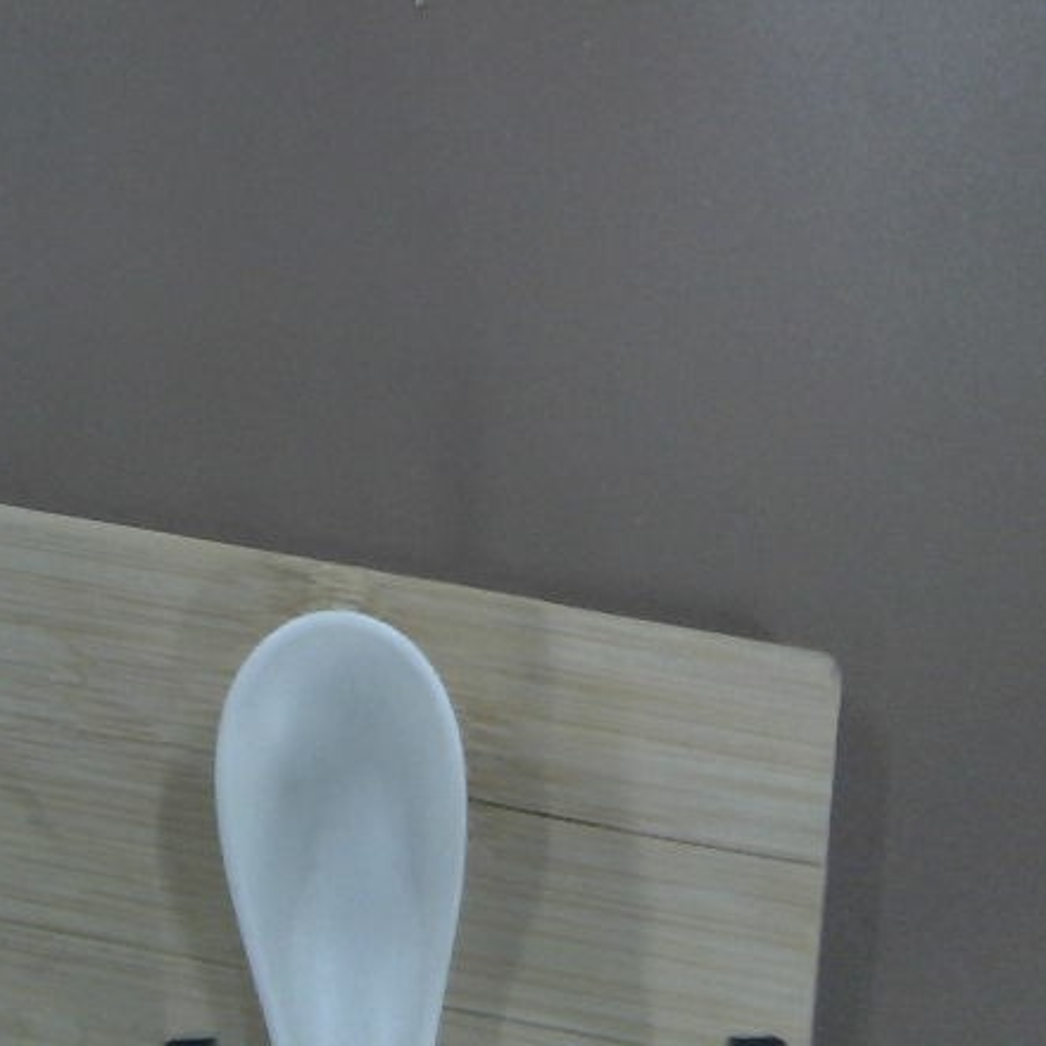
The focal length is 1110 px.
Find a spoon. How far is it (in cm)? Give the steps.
Pixel: (341, 771)
Opposite edges: (219, 828), (464, 828)
Apparent span = 464 - 219 = 245 px
Physical span: about 3.6 cm
Depth = focal length * physical span / apparent span = 1110 * 3.6 / 245 = 16.3 cm
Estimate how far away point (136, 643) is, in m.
0.180
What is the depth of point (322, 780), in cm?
16.5
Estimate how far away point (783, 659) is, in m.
0.182
